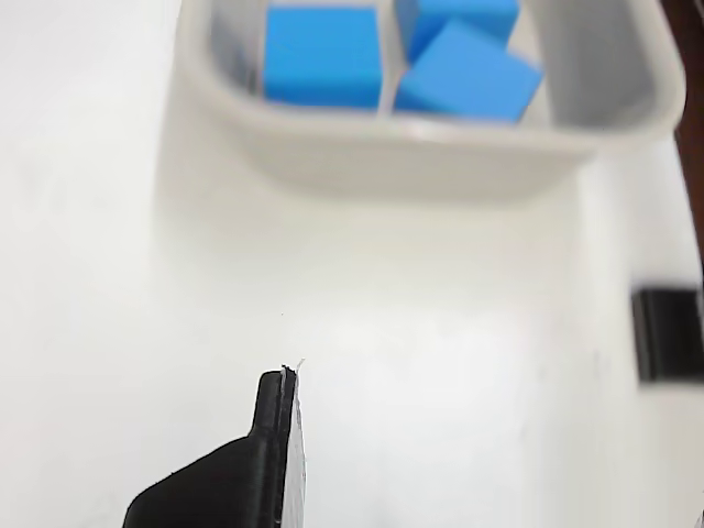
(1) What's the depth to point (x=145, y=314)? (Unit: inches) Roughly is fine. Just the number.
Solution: 12
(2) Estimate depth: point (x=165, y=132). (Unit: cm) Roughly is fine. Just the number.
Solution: 34
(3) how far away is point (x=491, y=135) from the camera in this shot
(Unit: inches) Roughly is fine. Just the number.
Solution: 11
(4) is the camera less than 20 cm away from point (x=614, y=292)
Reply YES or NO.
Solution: NO
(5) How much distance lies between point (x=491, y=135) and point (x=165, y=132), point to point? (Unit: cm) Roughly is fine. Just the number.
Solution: 16
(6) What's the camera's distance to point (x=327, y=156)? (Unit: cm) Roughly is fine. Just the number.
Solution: 30
